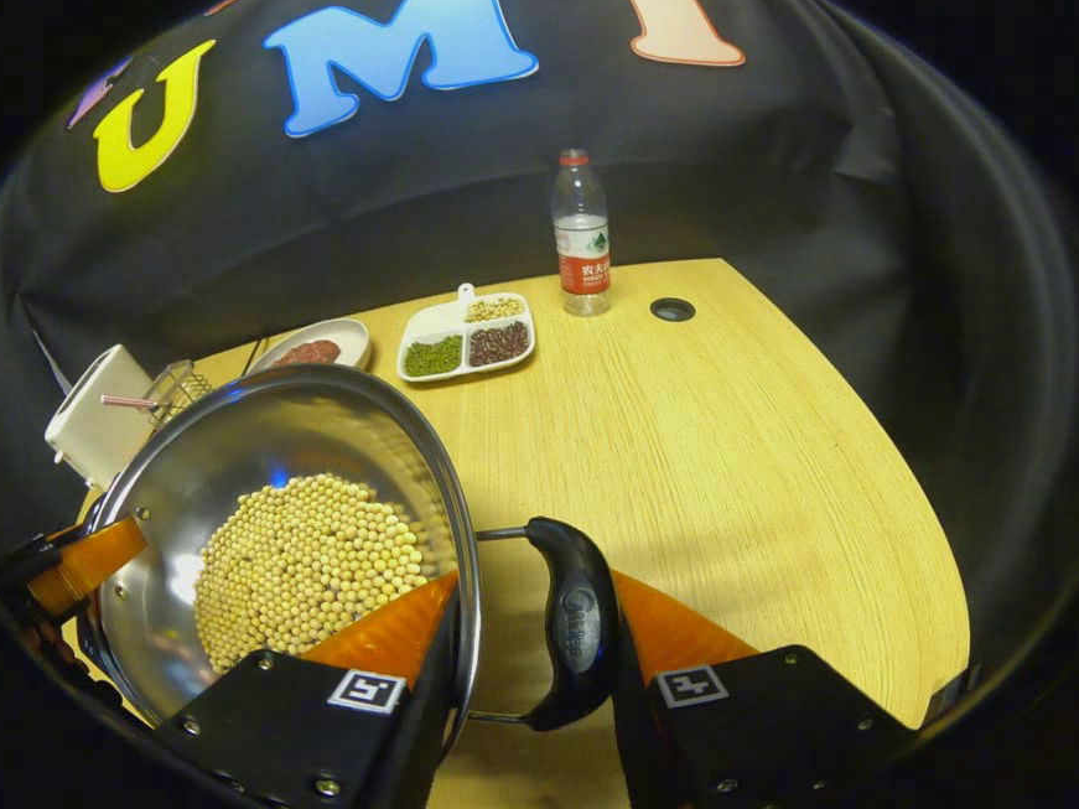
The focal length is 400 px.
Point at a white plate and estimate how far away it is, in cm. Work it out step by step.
Pixel: (439, 320)
Endpoints: (400, 342), (532, 316)
Span in pixels = sqrt((532 - 400)**2 + (342 - 316)**2) = 135 px
Real span ~ 17.0 cm
Distance = focal length * real span / span in pixels = 400 * 17.0 / 135 = 50.4 cm
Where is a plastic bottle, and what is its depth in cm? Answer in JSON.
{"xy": [576, 190], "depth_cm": 36.7}
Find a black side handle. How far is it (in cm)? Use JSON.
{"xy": [582, 599], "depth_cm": 10.4}
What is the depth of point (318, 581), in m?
0.18
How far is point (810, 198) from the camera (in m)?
0.42
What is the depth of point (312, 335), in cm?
53.9
